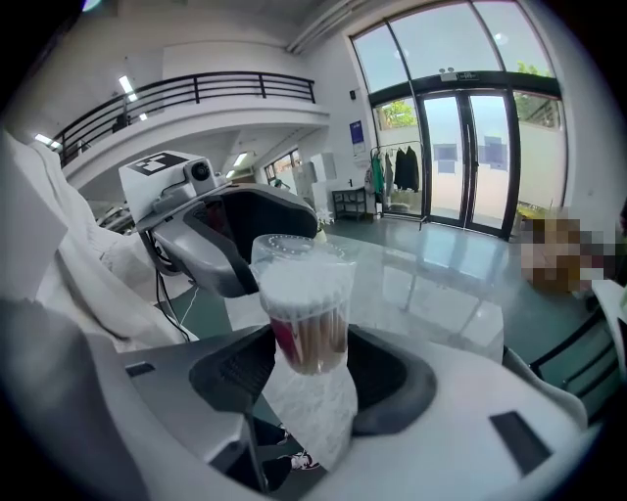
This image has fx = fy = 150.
Q1. Tell me how far it is between pixel [320, 176] and pixel [379, 206]. Report lengths in m. Use a full sentence.
A1. Measured in 3D, the distance from pixel [320, 176] to pixel [379, 206] is 1.6 m.

Q2. Looking at this photo, is pixel [338, 213] farther from the camera than pixel [379, 206]?
A2. Yes.

Q3. Is it more than 0.6 m from the camera to pixel [406, 318]?
A3. No.

Q4. how far between pixel [373, 161] and pixel [338, 213]
Report lengths in m. Tell me briefly.
A4. Pixel [373, 161] and pixel [338, 213] are 1.4 m apart.

Q5. Does pixel [373, 161] sit beyond the 1.2 m mark from the camera?
A5. Yes.

Q6. Depth estimate for pixel [320, 176], please. Report lengths in m. Tell me briefly.
A6. Pixel [320, 176] has a depth from the camera of 3.4 m.

Q7. What depth does the camera see pixel [351, 194] at? Report lengths in m. Use a full sentence.
A7. The distance from the camera to pixel [351, 194] comes out to 3.1 m.

Q8. Estimate the distance from the camera to pixel [416, 250]. Report lengths in m. Tell me briefly.
A8. The camera sees pixel [416, 250] at a depth of 1.8 m.

